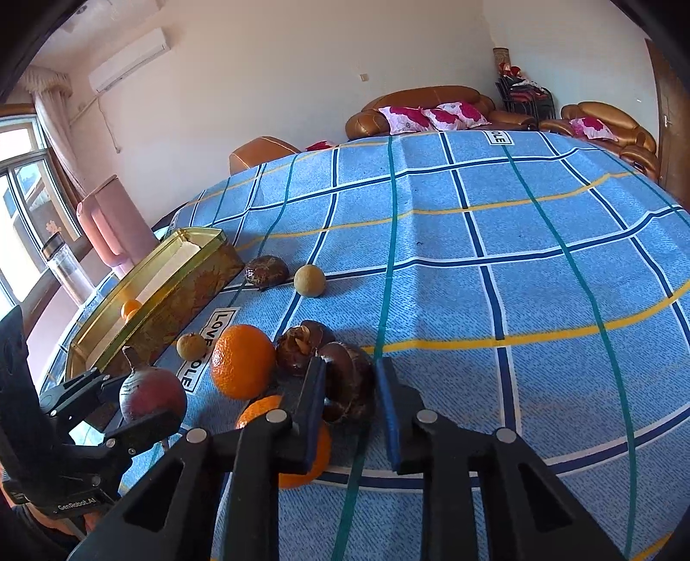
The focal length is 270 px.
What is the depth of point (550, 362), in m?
0.12
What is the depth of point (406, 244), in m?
0.22
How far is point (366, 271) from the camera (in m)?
0.22
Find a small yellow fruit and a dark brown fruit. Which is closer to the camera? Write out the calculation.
Small yellow fruit: at (310, 279), depth ≈ 20.5 cm
Dark brown fruit: at (267, 271), depth ≈ 23.0 cm
Depths: 20.5 < 23.0
Answer: small yellow fruit
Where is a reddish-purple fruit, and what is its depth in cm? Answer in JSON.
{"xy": [152, 388], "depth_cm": 12.0}
